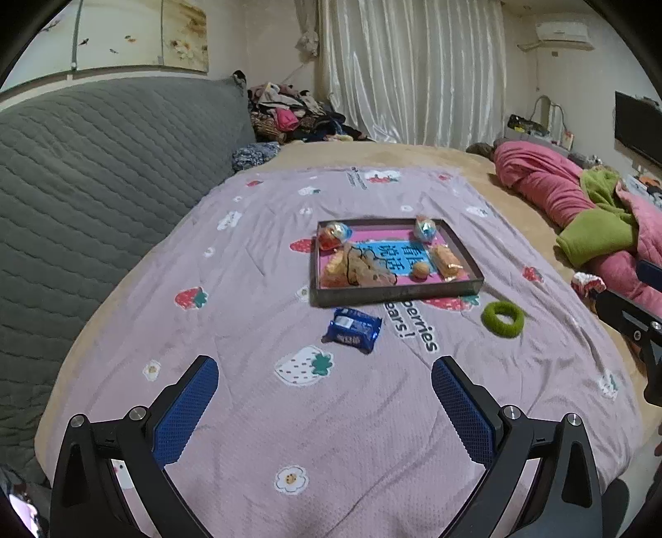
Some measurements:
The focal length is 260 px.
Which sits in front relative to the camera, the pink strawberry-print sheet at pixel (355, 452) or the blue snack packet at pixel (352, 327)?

The pink strawberry-print sheet

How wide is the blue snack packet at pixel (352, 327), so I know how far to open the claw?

2.7 inches

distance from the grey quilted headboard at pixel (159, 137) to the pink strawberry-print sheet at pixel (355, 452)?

38.7 inches

